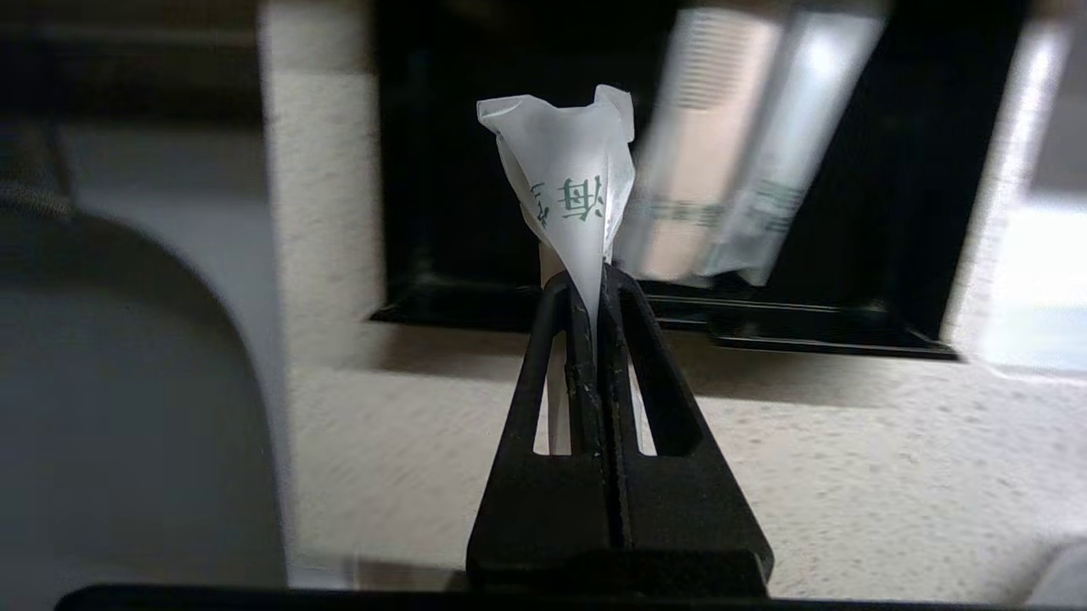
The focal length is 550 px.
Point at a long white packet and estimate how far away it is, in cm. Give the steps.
Pixel: (832, 35)
Edges: (760, 124), (823, 153)
Span in the image = √((823 - 760)² + (153 - 124)²) = 69 px
True span ≈ 2.5 cm
Distance = focal length · true span / span in the image = 550 · 2.5 / 69 = 19.9 cm
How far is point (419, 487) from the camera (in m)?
0.27
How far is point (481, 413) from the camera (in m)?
0.26
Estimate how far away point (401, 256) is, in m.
0.23
